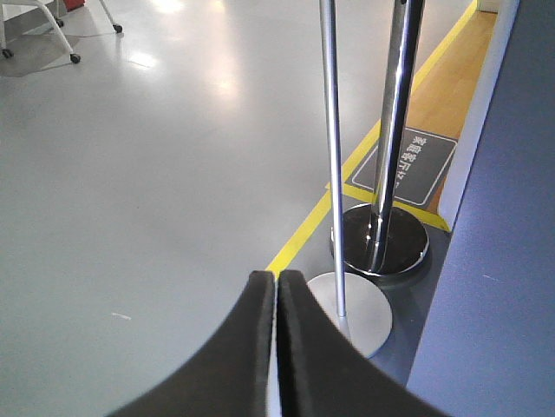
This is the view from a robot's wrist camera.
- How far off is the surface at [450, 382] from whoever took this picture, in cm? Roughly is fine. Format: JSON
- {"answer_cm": 82}
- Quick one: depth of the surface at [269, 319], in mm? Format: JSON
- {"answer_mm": 91}
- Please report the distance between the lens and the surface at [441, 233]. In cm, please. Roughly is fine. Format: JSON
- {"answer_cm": 135}
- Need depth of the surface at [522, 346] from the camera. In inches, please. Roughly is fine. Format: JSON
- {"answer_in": 25}
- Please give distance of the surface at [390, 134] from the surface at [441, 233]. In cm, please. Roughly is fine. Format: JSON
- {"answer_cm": 51}
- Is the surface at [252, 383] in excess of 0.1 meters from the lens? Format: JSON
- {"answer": false}
